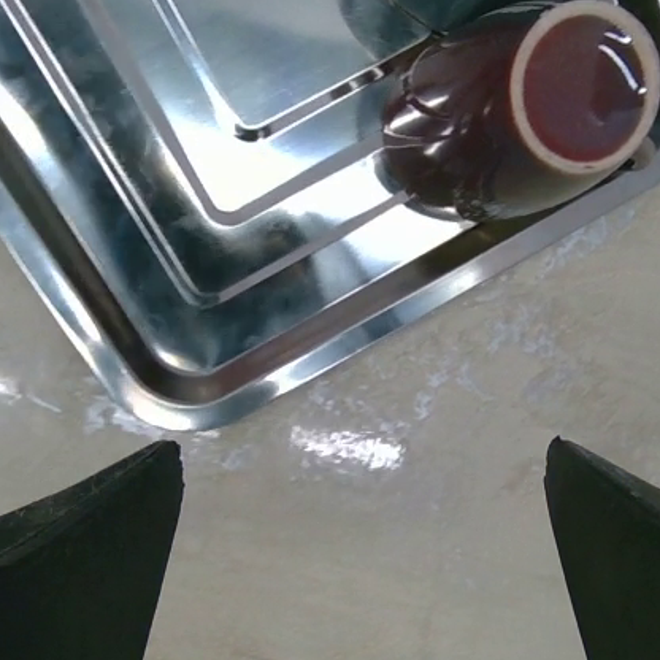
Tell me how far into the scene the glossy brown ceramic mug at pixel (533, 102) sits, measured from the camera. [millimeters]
The glossy brown ceramic mug at pixel (533, 102) sits about 153mm away.
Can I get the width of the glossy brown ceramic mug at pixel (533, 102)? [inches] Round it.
Approximately 2in.
